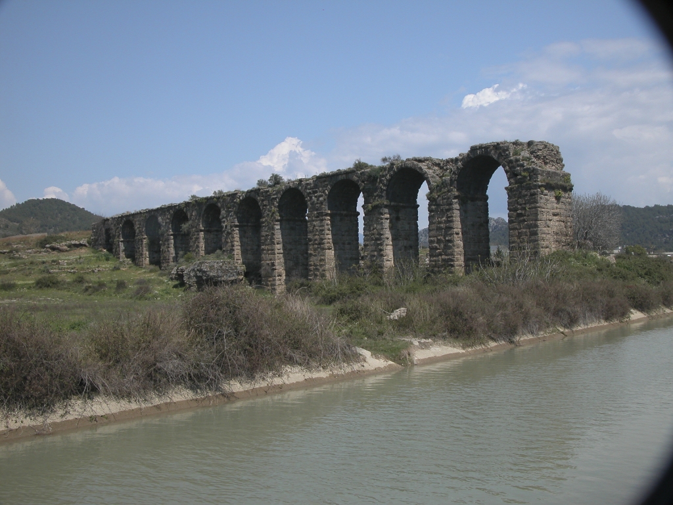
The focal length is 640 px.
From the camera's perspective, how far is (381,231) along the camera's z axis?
1970 cm

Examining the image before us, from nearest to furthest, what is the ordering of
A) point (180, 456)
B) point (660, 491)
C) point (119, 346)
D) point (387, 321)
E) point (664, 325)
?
point (660, 491)
point (180, 456)
point (119, 346)
point (387, 321)
point (664, 325)

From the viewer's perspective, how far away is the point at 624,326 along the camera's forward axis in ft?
53.0

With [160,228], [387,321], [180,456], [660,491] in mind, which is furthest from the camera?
[160,228]

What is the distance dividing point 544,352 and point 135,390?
790 cm

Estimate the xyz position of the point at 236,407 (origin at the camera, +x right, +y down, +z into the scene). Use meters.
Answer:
(-1.40, 2.18, 9.02)

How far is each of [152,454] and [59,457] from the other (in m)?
0.98

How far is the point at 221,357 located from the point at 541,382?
192 inches

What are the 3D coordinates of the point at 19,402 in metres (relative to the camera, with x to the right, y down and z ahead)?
(-3.84, 1.82, 7.78)

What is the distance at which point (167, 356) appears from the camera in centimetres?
891

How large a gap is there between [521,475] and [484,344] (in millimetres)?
7210

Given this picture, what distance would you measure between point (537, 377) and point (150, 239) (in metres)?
25.5

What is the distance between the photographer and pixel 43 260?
99.7 feet

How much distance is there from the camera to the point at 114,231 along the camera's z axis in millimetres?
35750

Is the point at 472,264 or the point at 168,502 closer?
the point at 168,502

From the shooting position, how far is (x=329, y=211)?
21.4 meters

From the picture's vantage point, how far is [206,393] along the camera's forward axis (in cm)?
925

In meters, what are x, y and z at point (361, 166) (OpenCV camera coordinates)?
(0.80, -2.73, 20.30)

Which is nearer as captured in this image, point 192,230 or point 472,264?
point 472,264

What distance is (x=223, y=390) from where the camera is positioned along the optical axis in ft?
30.9

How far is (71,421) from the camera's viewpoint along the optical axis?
8.01m

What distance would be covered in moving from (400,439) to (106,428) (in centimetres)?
370

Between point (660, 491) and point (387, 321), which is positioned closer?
point (660, 491)
